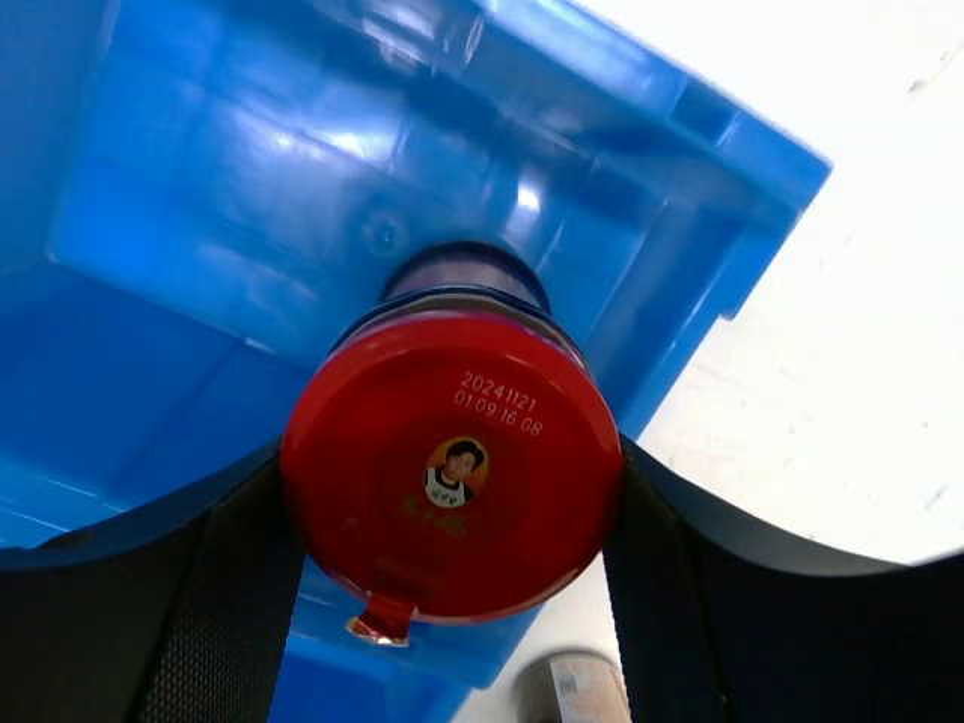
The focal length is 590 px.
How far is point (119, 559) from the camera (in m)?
0.06
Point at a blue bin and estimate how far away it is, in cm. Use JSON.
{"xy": [222, 169], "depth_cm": 21.3}
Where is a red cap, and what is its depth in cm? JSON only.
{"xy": [454, 458], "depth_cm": 10.3}
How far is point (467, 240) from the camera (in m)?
0.23
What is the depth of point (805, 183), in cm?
12.7
